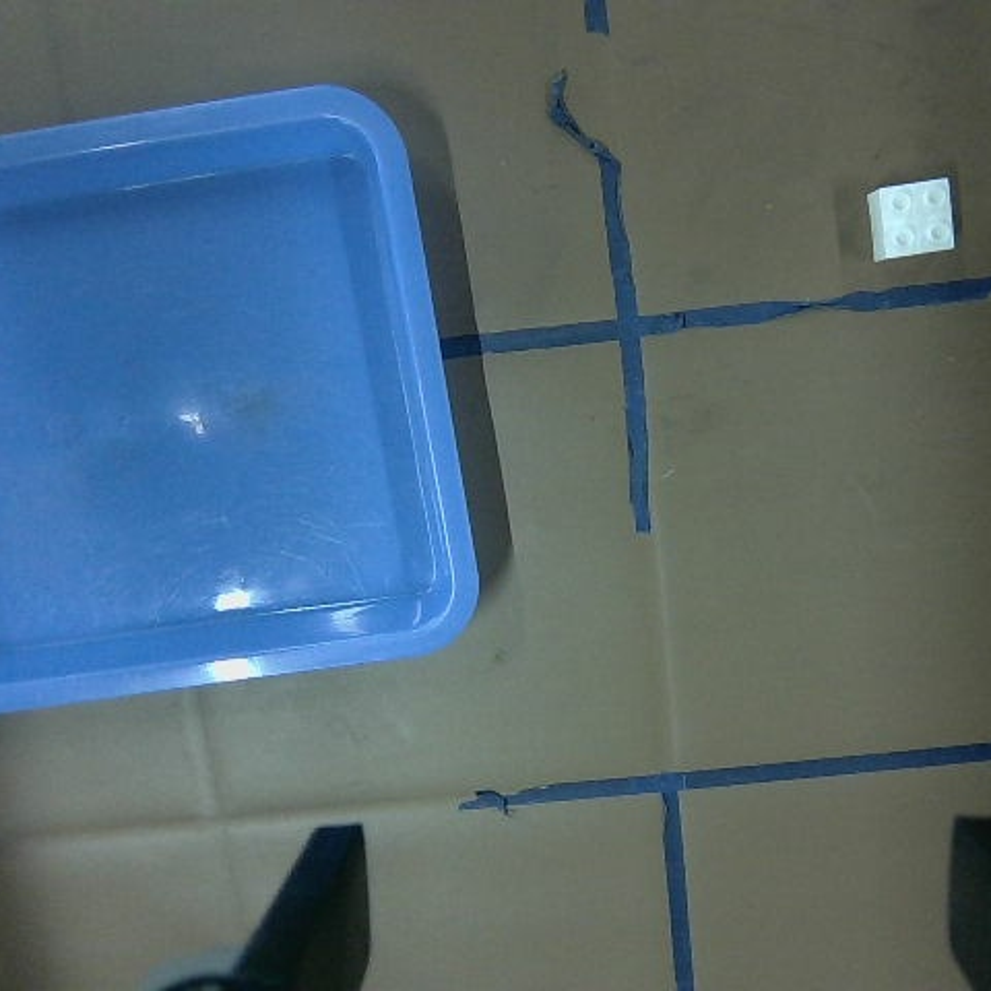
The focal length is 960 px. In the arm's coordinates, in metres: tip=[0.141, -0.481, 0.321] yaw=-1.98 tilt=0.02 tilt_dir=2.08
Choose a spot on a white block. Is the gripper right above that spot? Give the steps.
White block: at (911, 215)
Where the gripper would land: (615, 529)
Offset right in the image: about 0.136 m
Offset up in the image: about 0.145 m
Image right, in the arm's axes = (cos(yaw), sin(yaw)) = (cos(-1.98), sin(-1.98)) = (-0.398, -0.917)
Image up, in the arm's axes = (-sin(yaw), cos(yaw)) = (0.917, -0.398)
Move = offset right * image right + offset up * image up = 0.136 * (-0.398, -0.917) + 0.145 * (0.917, -0.398) = (0.079, -0.182) m
New position = tip + move = (0.141, -0.481) + (0.079, -0.182) = (0.220, -0.663) m
Distance to move = sqrt(0.079^2 + (-0.182)^2) = 0.198 m
Lined up (within 0.02 m)? 0.198 >= 0.02, so no
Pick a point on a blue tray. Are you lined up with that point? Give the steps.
Blue tray: at (190, 463)
Where the gripper would land: (615, 529)
Offset right in the image: about -0.211 m
Offset up in the image: about 0.038 m
Image right, in the arm's axes = (cos(yaw), sin(yaw)) = (cos(-1.98), sin(-1.98)) = (-0.398, -0.917)
Image up, in the arm's axes = (-sin(yaw), cos(yaw)) = (0.917, -0.398)
Move = offset right * image right + offset up * image up = -0.211 * (-0.398, -0.917) + 0.038 * (0.917, -0.398) = (0.119, 0.178) m
New position = tip + move = (0.141, -0.481) + (0.119, 0.178) = (0.260, -0.303) m
Distance to move = sqrt(0.119^2 + 0.178^2) = 0.214 m
Lined up (within 0.02 m)? 0.214 >= 0.02, so no
